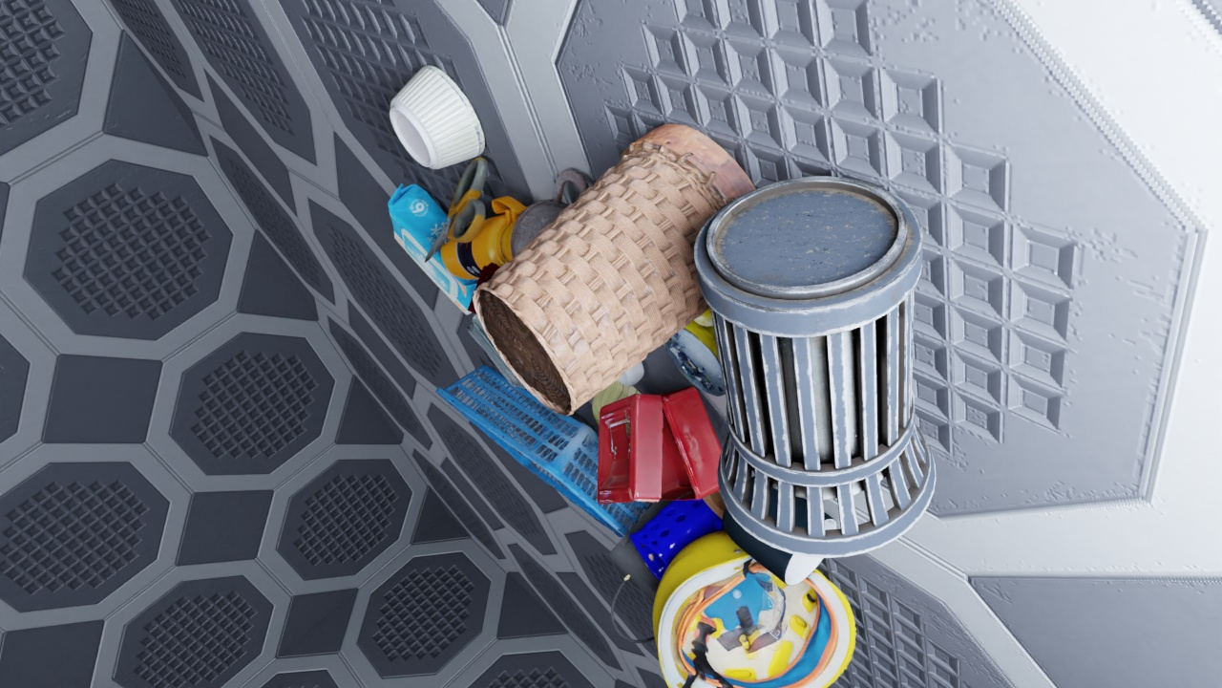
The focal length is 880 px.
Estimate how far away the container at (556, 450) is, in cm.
137.7
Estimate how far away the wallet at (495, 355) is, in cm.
132.1
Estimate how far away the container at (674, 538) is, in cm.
115.5
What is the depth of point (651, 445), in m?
0.970
